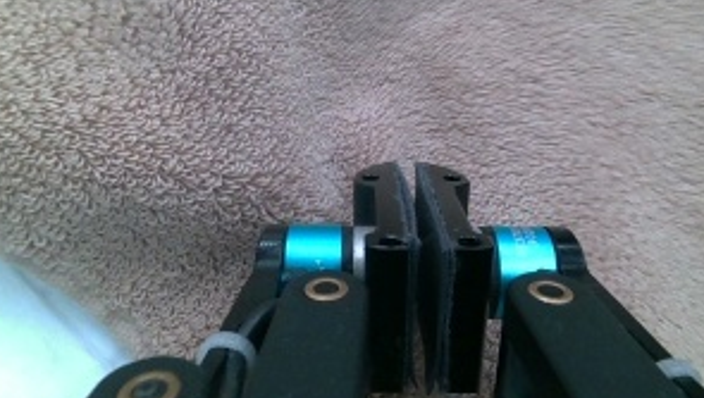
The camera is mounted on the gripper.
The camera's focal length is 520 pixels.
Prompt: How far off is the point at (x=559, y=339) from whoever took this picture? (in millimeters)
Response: 63

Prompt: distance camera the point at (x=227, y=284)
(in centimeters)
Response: 10.3

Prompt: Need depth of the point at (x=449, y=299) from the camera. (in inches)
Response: 3.2

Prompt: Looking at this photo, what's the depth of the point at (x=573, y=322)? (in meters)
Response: 0.066

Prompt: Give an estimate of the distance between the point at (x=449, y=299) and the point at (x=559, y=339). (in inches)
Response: 0.8

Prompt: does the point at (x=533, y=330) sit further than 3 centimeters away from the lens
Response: Yep.

